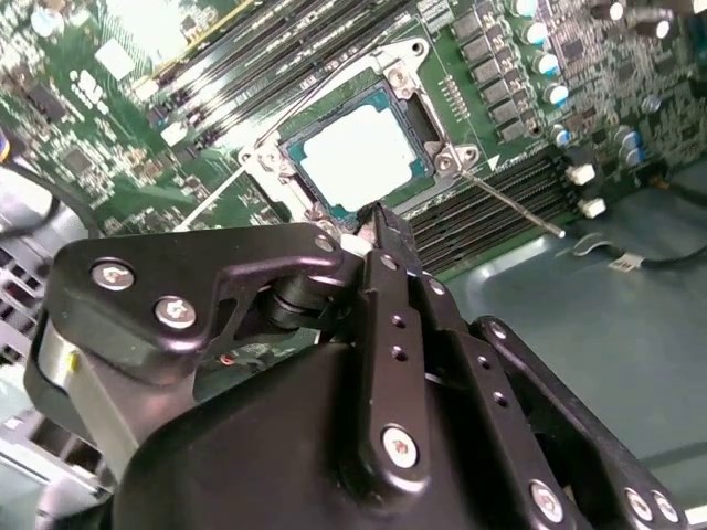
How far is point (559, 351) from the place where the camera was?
0.19 metres

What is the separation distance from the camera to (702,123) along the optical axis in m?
0.21

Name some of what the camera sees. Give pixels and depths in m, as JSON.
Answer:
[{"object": "cpu", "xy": [359, 154], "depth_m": 0.211}, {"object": "thin lever rod", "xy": [509, 202], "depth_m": 0.225}]

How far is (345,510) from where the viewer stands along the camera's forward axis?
0.198 feet

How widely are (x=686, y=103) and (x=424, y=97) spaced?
126 mm

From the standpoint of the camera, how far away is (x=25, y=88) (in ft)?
0.66

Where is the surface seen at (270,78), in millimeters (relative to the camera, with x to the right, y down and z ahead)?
(-37, -83, 197)

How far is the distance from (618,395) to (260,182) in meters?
0.18

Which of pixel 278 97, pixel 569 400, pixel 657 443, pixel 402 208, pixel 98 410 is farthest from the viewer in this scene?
pixel 402 208

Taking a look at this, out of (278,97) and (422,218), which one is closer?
(278,97)

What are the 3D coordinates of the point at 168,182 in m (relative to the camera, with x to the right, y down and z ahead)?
(-0.096, -0.041, 0.229)

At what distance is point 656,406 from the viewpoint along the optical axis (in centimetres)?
15.3

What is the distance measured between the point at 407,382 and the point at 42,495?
27.0 centimetres

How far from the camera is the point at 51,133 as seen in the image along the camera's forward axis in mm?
214

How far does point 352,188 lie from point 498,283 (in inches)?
3.82

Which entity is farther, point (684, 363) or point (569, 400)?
point (684, 363)

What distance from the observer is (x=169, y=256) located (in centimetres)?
8.4

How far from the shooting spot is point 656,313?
7.05 inches
